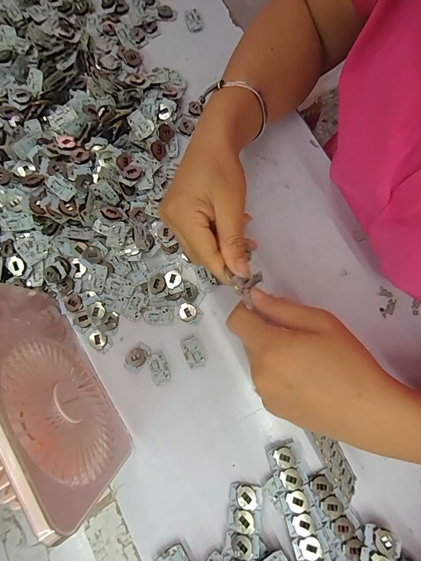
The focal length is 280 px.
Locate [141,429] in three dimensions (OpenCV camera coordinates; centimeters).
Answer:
(-6.9, 14.7, 28.2)

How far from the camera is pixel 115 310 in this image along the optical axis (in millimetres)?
297

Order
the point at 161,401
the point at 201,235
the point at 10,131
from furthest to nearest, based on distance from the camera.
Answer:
the point at 10,131 > the point at 161,401 > the point at 201,235

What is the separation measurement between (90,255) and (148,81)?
212mm

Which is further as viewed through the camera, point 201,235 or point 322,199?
point 322,199

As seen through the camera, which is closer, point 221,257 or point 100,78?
point 221,257

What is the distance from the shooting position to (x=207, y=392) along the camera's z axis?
287 millimetres

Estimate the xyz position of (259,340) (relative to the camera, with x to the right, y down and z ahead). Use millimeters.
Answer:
(34, 42, 199)

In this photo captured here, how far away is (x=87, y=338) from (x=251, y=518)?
0.229 m

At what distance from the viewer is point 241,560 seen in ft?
0.811

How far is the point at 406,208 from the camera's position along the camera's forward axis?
20.4cm

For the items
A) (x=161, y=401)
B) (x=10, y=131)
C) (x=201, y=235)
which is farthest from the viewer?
(x=10, y=131)

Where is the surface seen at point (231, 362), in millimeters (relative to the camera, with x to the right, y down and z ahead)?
(21, 85, 292)

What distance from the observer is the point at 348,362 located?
0.180 meters

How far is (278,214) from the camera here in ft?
1.050

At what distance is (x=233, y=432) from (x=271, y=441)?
3.7 centimetres

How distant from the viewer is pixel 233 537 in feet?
0.830

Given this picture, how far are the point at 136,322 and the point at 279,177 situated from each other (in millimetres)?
226

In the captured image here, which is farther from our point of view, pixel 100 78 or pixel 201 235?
pixel 100 78

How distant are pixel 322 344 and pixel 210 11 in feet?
1.377

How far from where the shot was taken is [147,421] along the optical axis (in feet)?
0.928

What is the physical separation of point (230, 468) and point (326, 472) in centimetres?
9.0

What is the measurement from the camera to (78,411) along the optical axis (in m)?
0.224
